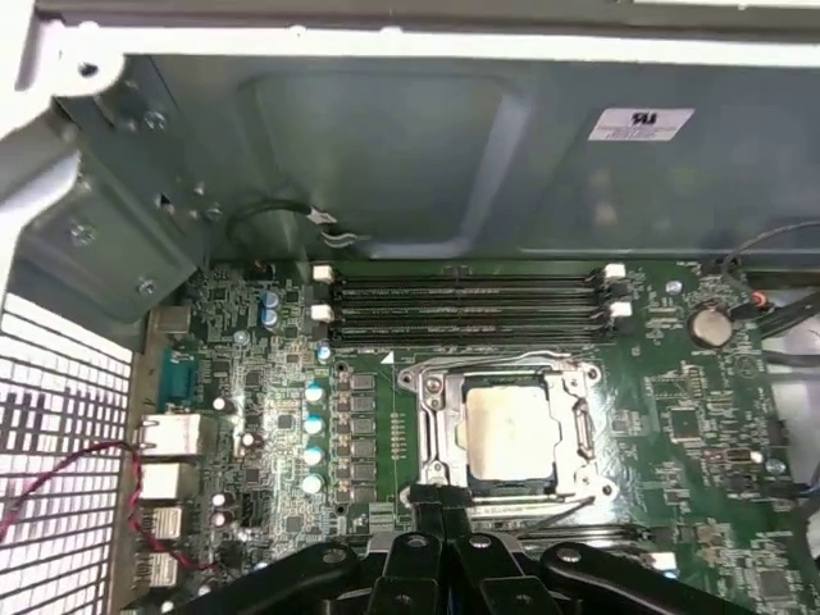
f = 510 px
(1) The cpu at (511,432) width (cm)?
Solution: Probably around 4.6cm.
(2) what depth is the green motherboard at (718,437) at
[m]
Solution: Somewhere near 0.255m.
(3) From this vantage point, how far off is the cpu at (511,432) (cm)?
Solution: I'd say 24.2cm.
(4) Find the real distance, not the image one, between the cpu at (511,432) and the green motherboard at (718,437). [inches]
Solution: Straight line: 4.3in.
